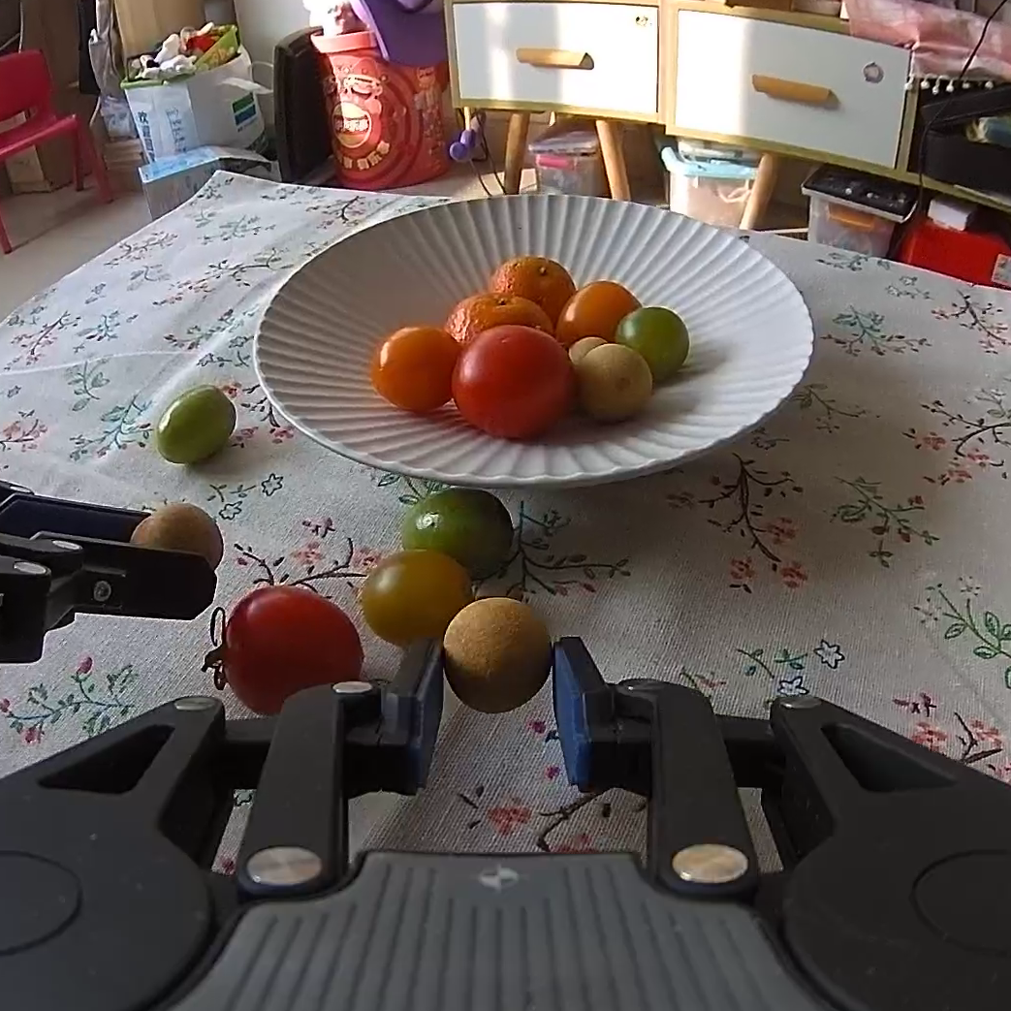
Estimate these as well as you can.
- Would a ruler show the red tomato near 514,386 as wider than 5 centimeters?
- no
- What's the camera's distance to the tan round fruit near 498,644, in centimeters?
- 14.0 centimeters
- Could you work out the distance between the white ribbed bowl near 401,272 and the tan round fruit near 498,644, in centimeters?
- 21.6 centimeters
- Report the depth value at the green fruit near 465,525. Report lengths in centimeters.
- 20.7 centimeters
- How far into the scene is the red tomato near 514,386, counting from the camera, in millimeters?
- 220 millimeters
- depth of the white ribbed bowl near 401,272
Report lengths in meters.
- 0.310 meters
